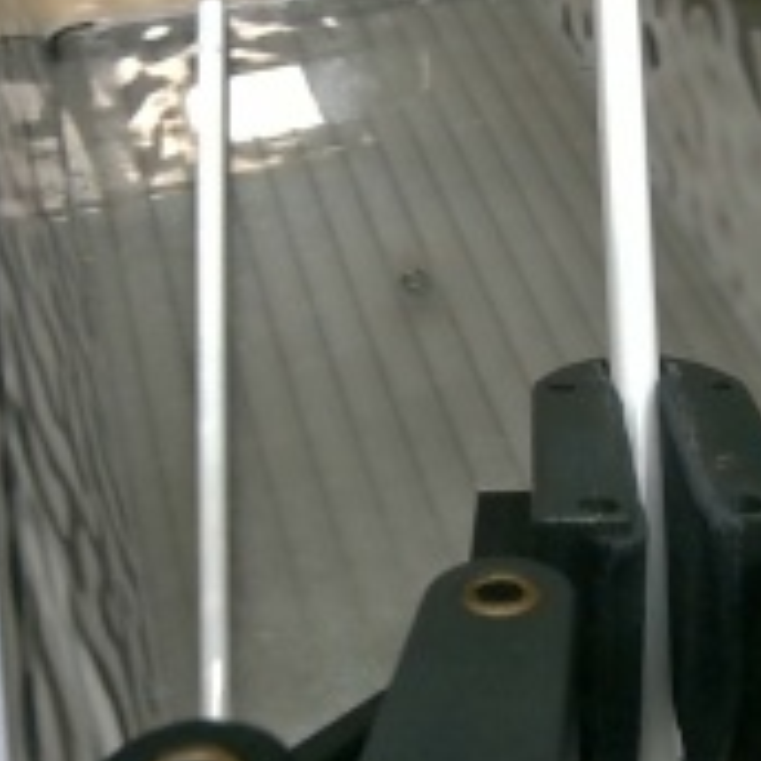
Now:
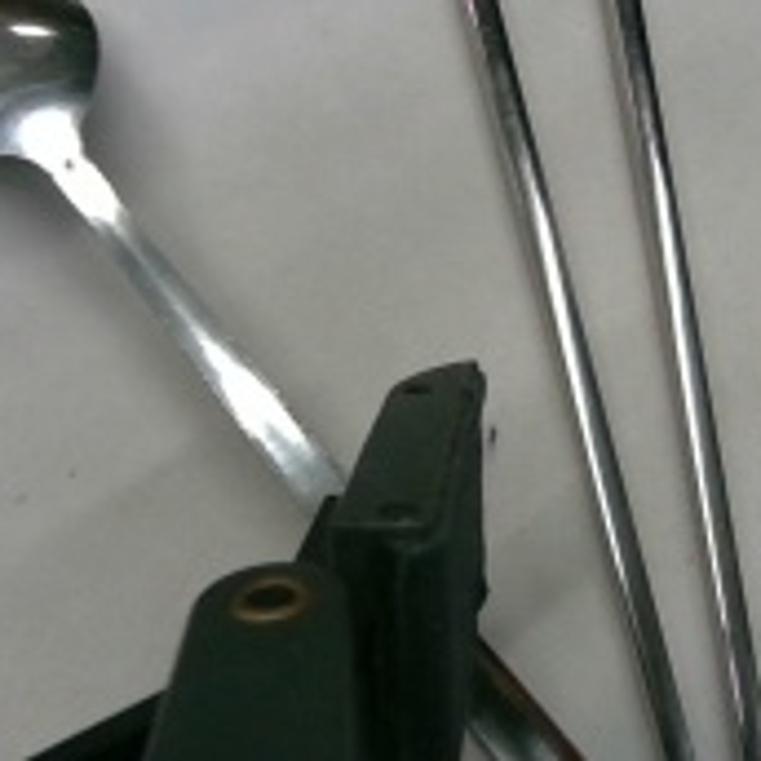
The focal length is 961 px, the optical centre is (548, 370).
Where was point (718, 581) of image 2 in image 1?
out of view
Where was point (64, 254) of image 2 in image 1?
out of view
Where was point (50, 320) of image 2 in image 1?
out of view
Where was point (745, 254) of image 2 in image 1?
out of view
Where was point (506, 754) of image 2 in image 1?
out of view
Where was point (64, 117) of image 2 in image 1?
out of view
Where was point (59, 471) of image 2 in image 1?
out of view
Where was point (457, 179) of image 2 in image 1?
out of view
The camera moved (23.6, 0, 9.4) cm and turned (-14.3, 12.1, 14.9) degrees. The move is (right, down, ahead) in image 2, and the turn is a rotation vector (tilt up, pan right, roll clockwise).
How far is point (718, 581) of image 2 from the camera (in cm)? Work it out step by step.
Same point in image 1: out of view, so can't triangulate
Depth ≈ 13.7 cm
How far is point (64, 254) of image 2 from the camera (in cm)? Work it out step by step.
Same point in image 1: out of view, so can't triangulate
Depth ≈ 14.5 cm
